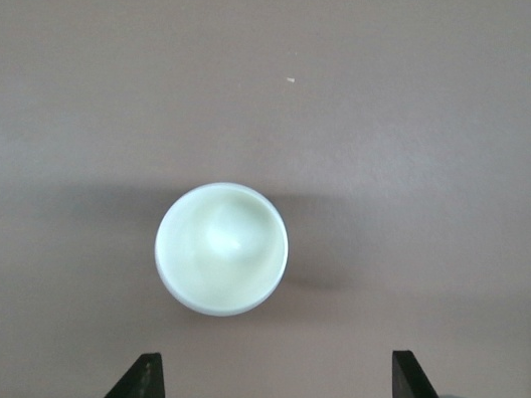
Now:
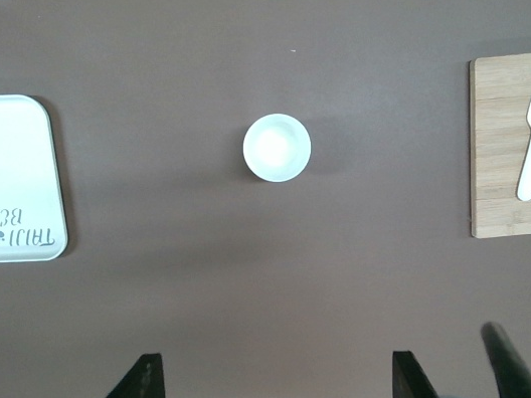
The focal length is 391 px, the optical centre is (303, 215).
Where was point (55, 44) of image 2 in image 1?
out of view
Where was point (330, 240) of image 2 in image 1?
out of view
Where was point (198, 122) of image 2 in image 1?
[116, 170]
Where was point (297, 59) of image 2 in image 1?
[294, 94]
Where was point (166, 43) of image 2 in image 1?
[85, 37]
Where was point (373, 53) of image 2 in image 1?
[423, 104]
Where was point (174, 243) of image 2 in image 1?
[42, 362]
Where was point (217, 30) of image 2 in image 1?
[172, 29]
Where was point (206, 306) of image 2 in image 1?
out of view
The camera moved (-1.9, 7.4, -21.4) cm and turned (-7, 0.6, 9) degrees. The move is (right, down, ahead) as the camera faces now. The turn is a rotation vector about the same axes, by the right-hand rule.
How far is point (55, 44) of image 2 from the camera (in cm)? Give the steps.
In image 1: out of view, so can't triangulate
Depth ≈ 48.8 cm
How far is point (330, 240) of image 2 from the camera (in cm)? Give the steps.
In image 1: out of view, so can't triangulate
Depth ≈ 54.7 cm
